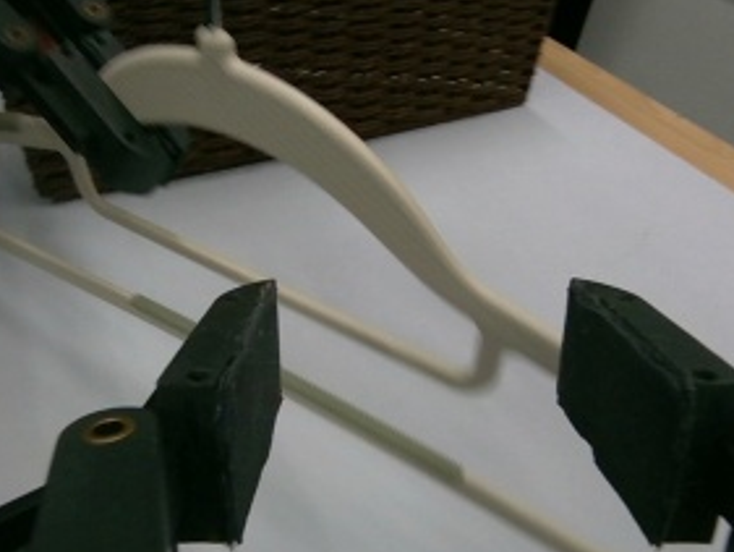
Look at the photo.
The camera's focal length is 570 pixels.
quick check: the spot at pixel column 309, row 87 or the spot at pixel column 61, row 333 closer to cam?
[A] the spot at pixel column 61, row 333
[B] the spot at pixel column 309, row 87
A
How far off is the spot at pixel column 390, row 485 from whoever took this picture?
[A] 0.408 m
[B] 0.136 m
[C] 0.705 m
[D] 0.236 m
D
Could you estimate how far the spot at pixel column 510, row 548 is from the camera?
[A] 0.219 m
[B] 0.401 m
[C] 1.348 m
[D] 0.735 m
A
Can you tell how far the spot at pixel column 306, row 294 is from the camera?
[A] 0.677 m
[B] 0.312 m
B
